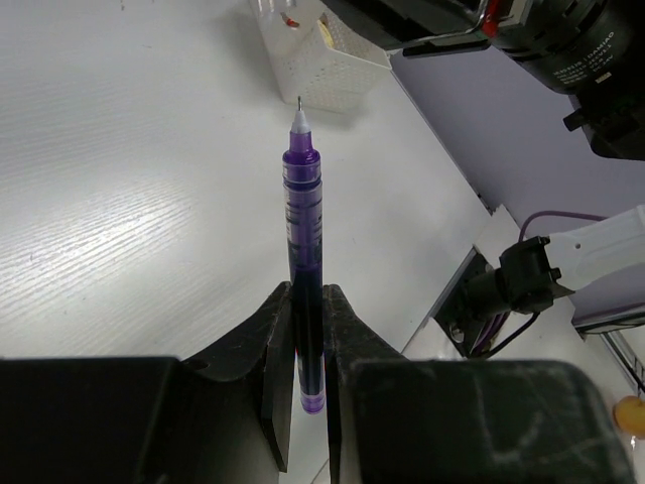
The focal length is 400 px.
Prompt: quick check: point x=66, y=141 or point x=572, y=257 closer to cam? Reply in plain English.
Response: Comparing how far point x=66, y=141 and point x=572, y=257 are from the camera, the nearer is point x=66, y=141.

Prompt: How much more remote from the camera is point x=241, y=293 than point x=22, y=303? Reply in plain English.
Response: The additional distance from the camera to point x=241, y=293, beyond point x=22, y=303, is 0.107 metres.

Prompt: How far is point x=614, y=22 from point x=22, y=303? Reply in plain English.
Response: Between point x=614, y=22 and point x=22, y=303, the distance is 0.389 metres.

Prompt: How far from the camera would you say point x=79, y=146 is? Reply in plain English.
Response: The distance between the lens and point x=79, y=146 is 0.340 metres.

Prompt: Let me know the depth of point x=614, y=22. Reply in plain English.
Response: The z-distance from the camera to point x=614, y=22 is 0.186 metres.

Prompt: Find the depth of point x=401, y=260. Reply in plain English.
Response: From the lens, point x=401, y=260 is about 0.551 metres away.

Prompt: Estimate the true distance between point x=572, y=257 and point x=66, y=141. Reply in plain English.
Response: distance from point x=572, y=257 to point x=66, y=141 is roughly 0.544 metres

